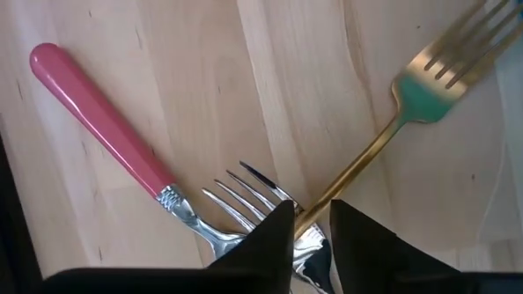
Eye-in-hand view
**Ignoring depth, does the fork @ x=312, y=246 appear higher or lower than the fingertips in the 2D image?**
lower

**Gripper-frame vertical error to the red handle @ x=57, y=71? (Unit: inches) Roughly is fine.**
up by 2 inches

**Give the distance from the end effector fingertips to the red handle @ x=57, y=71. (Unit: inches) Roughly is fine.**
5 inches

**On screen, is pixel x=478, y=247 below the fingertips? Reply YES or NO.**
YES

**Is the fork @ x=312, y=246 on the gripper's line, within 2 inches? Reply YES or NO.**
YES

